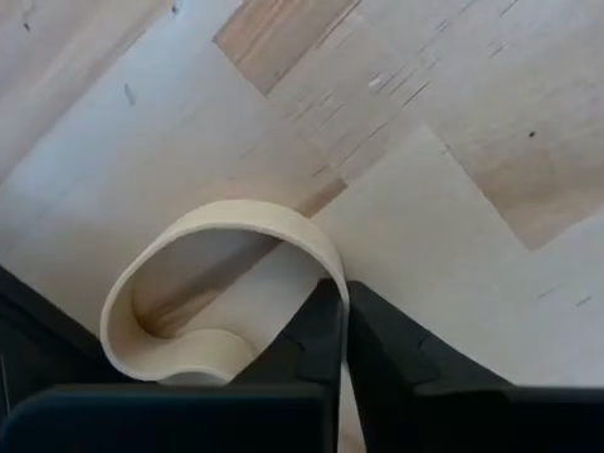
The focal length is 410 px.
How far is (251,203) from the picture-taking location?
0.093 m

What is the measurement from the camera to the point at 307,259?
10.0 cm

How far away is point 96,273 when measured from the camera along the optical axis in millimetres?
104

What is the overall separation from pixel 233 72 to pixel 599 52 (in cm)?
7.2

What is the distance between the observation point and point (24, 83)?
86mm

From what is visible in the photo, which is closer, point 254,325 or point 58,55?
point 58,55

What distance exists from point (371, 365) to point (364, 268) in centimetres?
3.1

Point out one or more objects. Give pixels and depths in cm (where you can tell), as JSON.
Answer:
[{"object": "tan band", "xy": [223, 290]}, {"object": "table", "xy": [549, 113], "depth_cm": 8.4}]

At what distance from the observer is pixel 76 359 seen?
110mm

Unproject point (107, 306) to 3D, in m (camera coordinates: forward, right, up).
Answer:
(0.095, -0.046, -0.019)

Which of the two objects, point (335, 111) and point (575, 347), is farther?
point (575, 347)

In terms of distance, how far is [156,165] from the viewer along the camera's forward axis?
0.092 metres

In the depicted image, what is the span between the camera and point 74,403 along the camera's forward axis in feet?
0.113

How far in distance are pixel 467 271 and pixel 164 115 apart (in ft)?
0.259

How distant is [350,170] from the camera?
91mm

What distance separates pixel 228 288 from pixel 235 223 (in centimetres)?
2.6

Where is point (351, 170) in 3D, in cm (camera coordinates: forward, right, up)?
(9.1, 1.1, 1.2)

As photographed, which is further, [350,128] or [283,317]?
[283,317]
